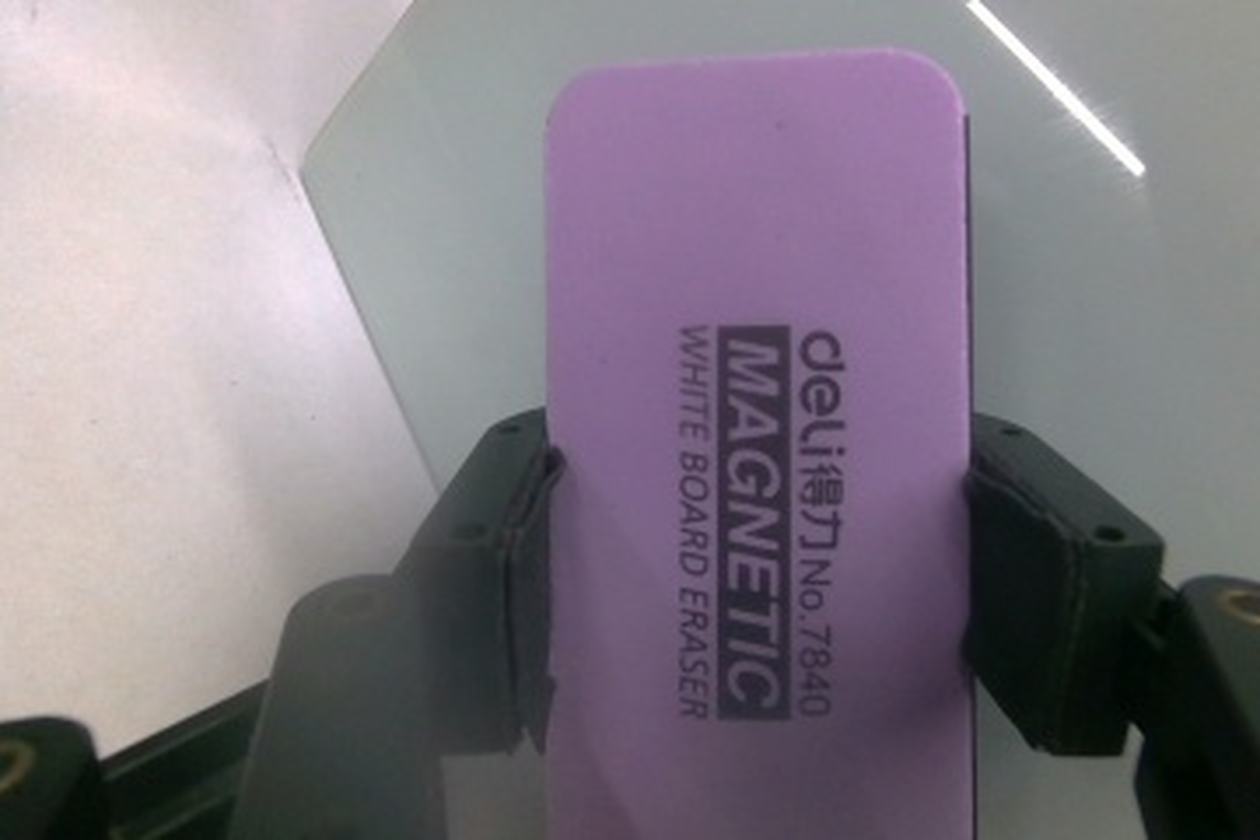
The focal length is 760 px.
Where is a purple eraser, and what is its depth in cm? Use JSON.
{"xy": [761, 400], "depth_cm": 8.4}
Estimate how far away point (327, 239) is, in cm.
18.5
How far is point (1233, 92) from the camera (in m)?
0.095
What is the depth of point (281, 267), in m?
0.176
